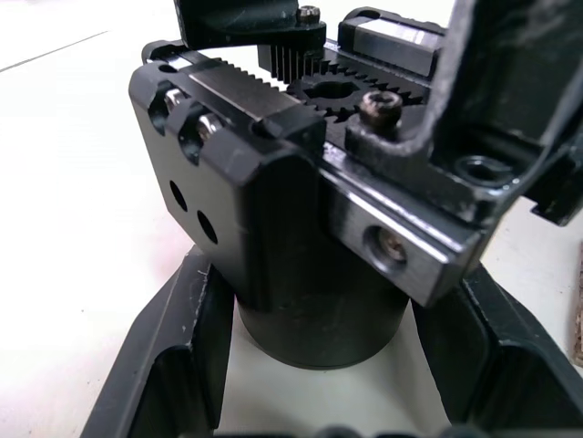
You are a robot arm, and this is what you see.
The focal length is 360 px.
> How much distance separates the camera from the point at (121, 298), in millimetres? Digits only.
104
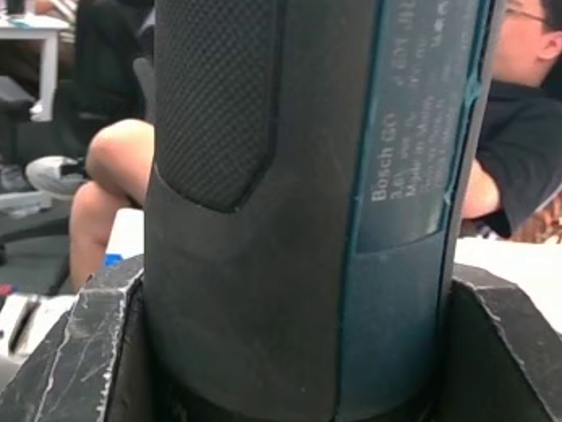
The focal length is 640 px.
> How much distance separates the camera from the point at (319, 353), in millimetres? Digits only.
67
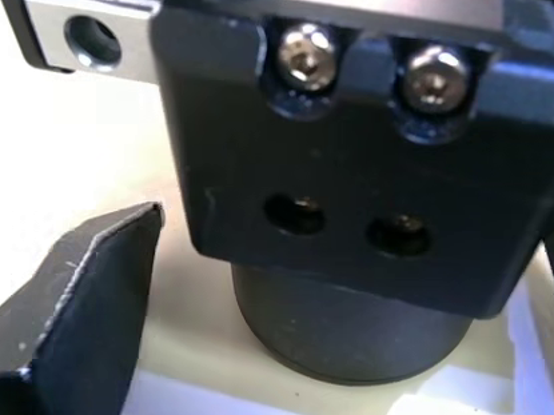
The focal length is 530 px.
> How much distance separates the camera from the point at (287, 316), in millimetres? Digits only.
85
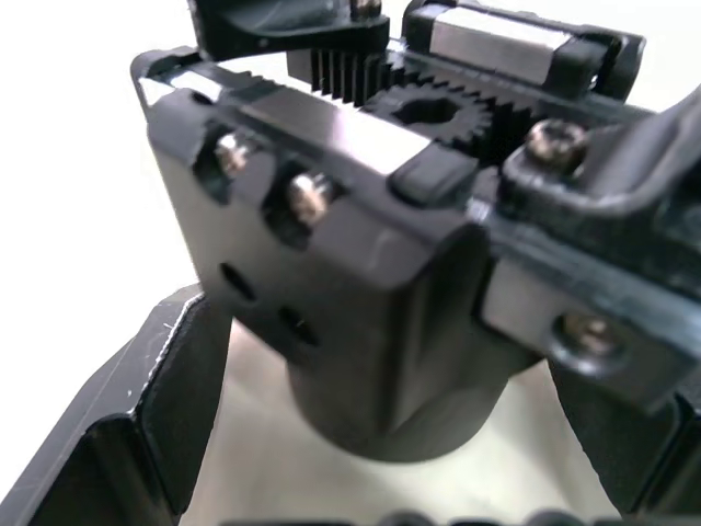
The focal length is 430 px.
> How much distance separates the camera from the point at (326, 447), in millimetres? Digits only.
89
